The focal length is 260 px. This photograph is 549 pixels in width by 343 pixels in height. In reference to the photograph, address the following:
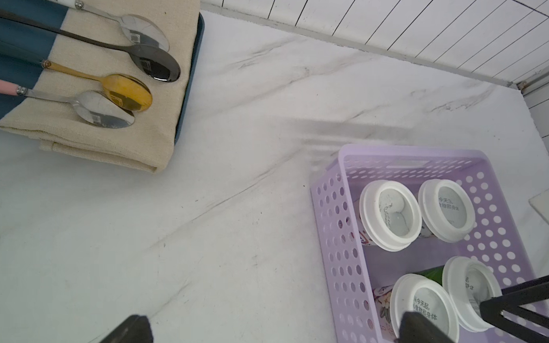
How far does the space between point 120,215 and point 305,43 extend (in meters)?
0.359

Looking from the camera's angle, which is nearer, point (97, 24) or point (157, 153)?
point (157, 153)

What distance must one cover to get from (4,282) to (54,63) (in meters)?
0.194

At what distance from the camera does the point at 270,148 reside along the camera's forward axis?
1.129 feet

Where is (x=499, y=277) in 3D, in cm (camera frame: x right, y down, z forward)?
(29.6, 13.1, 35.9)

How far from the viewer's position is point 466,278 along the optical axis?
291 millimetres

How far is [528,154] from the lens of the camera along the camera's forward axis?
59.9 cm

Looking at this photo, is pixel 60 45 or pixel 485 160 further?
pixel 485 160

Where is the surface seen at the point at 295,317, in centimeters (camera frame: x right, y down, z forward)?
(2.2, 14.7, 28.5)

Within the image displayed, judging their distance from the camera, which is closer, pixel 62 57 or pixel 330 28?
pixel 62 57

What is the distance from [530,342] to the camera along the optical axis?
213mm

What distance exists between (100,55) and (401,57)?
0.536 metres

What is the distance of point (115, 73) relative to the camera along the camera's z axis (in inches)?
11.11

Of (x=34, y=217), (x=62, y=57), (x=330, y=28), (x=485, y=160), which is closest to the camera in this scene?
(x=34, y=217)

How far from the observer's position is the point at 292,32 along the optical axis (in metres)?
0.452

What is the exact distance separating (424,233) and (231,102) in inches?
11.27

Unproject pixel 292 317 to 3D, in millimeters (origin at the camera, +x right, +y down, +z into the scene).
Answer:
(19, 146, 284)

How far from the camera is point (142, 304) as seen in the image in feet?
0.771

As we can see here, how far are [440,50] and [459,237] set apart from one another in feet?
1.392

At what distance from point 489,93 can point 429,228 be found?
492 millimetres

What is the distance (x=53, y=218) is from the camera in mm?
230

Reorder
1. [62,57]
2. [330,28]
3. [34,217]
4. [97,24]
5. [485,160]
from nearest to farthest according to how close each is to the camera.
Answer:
[34,217], [62,57], [97,24], [485,160], [330,28]

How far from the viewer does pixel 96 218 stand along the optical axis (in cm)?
24.3
